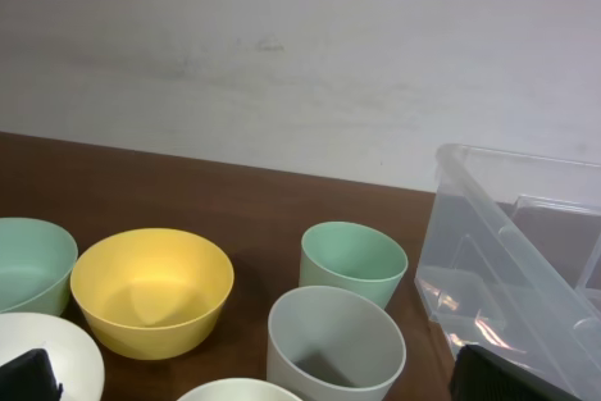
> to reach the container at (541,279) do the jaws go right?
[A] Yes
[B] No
A
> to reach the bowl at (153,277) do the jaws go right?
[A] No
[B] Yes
A
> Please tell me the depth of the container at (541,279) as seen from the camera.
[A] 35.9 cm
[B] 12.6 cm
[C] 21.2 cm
C
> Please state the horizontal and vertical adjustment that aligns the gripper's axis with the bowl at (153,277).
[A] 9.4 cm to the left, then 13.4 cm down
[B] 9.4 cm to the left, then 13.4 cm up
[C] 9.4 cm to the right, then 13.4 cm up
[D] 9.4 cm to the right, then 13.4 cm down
A
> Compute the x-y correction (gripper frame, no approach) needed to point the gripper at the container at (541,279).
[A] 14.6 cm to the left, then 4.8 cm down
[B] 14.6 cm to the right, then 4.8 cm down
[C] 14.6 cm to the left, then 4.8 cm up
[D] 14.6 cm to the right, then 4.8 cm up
B
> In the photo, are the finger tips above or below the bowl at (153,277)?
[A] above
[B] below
B
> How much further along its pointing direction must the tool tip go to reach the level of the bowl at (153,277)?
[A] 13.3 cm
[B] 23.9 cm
B
